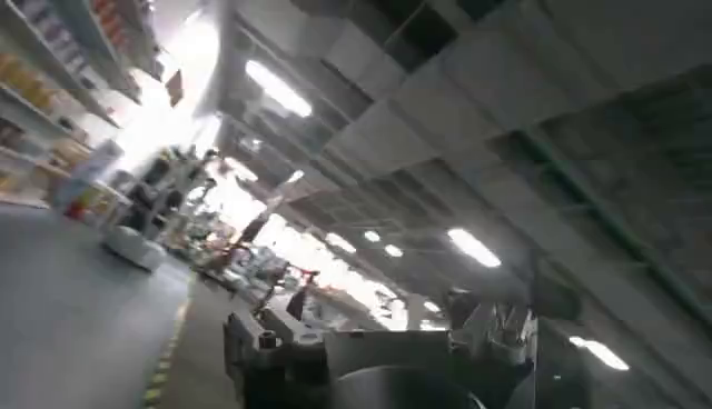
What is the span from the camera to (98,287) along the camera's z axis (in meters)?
2.65

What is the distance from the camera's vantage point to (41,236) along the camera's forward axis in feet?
9.87

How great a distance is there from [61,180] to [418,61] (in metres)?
4.08

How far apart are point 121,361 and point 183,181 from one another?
3.12m

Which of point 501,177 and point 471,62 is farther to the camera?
point 501,177

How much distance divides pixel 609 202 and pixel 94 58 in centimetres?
498.8

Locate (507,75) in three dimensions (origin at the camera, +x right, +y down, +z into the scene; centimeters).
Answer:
(120.7, -112.0, 299.6)

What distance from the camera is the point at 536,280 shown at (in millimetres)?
1217

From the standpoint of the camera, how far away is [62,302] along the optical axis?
201.0 centimetres

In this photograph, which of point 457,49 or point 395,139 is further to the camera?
point 395,139

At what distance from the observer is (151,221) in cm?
461.6

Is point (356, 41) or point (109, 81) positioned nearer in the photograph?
point (109, 81)

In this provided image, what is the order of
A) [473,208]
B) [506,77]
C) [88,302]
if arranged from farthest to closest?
[473,208]
[506,77]
[88,302]

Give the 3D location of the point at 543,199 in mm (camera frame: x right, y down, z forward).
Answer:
(2346, -160, 4698)

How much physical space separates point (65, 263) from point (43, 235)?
686mm

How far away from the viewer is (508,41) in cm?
276.9

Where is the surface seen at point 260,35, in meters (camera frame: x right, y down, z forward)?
(-1.502, -2.672, 5.532)

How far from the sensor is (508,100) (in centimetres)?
318.7

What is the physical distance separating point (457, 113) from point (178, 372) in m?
3.27

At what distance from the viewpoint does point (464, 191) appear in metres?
6.02

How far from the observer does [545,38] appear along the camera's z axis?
2.54 meters

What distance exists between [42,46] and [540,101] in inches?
132.12

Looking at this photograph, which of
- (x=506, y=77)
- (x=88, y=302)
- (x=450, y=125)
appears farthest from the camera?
(x=450, y=125)
